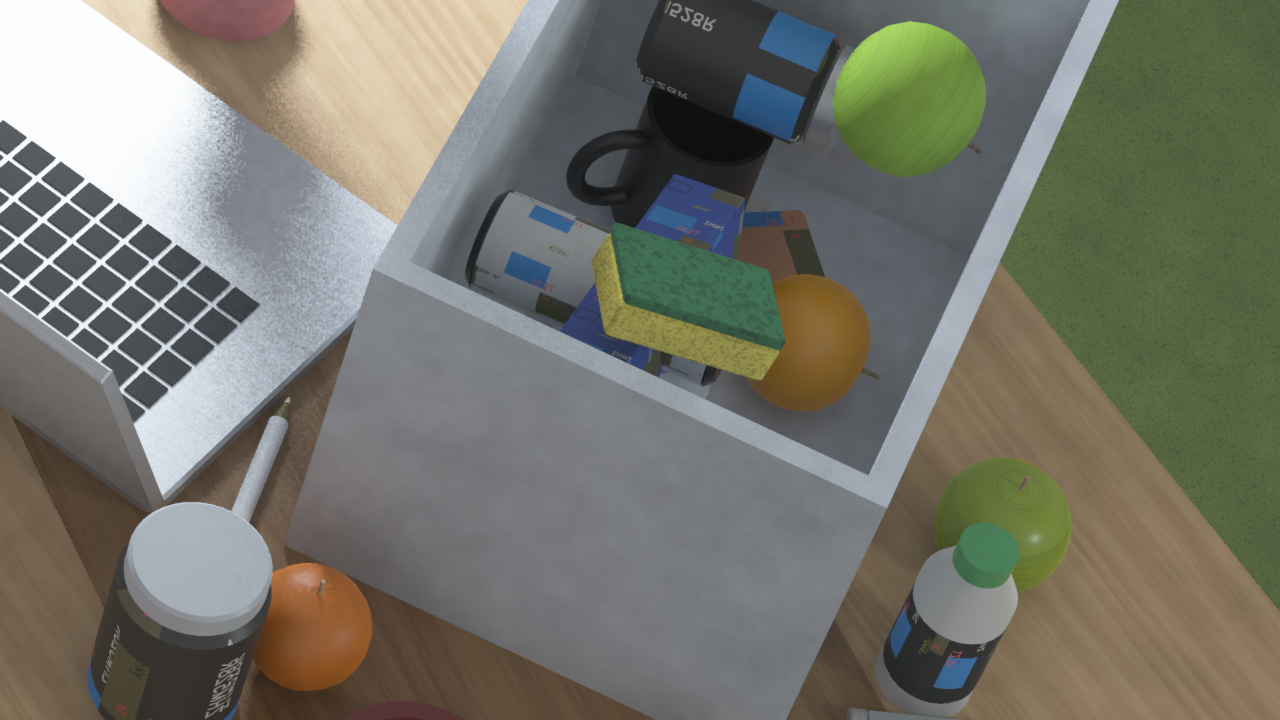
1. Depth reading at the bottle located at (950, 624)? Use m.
Looks like 2.44 metres.
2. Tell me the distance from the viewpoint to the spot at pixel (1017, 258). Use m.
Around 3.56 metres.
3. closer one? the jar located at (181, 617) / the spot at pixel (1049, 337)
The jar located at (181, 617), it seems.
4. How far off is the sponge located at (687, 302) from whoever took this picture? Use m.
It's roughly 2.38 metres from the lens.
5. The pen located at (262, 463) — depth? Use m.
That's 2.48 metres.
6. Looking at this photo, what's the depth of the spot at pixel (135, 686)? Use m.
2.34 metres or so.
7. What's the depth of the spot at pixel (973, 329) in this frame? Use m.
Approximately 2.67 metres.
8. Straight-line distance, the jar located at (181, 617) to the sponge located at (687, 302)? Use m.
Approximately 0.29 metres.
